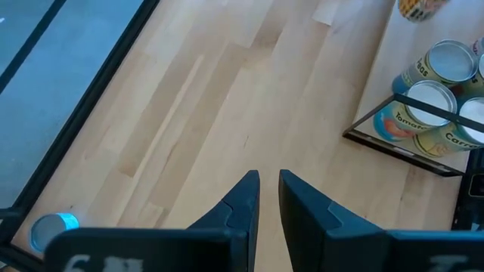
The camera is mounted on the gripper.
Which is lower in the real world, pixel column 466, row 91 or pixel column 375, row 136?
Pixel column 375, row 136
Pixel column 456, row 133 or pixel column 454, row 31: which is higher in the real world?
Pixel column 456, row 133
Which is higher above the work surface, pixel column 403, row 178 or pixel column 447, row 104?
Pixel column 447, row 104
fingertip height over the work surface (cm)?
~35.1 centimetres
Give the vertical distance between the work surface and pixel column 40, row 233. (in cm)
~3.0 centimetres
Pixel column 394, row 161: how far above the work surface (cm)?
~0.0 centimetres
